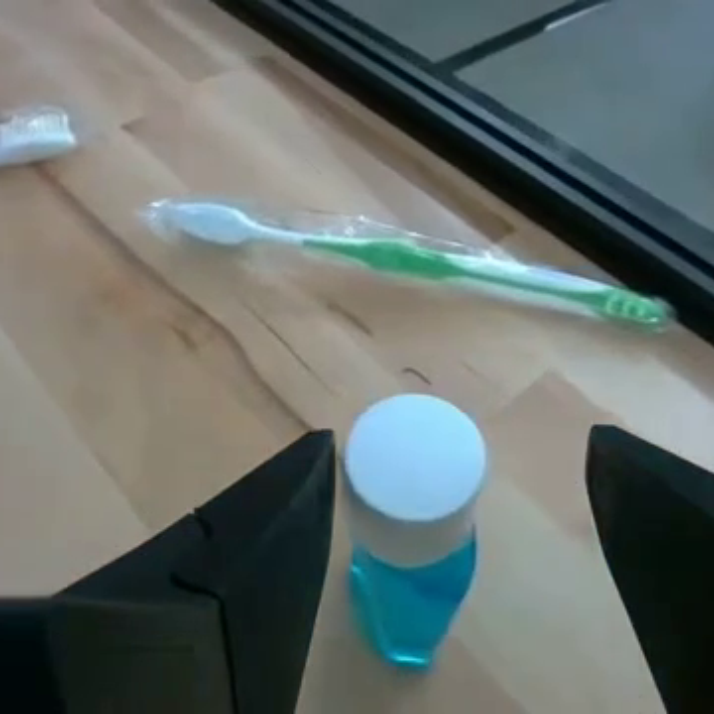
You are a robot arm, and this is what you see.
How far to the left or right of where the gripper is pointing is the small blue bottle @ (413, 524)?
1.0 cm left.

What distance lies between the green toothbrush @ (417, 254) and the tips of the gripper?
13.8 cm.

